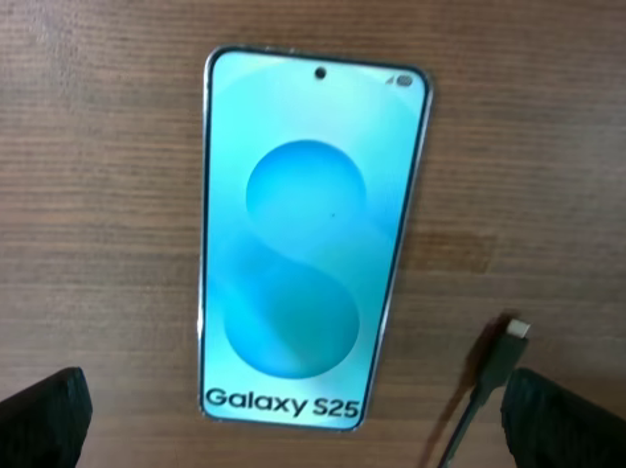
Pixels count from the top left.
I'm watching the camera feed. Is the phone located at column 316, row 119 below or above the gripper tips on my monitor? above
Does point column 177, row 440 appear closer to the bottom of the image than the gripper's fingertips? yep
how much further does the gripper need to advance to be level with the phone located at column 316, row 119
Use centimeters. 6.9 centimeters
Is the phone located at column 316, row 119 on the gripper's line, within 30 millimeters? nope
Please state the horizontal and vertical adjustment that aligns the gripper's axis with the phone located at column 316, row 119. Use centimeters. right 0.6 centimeters and up 4.6 centimeters
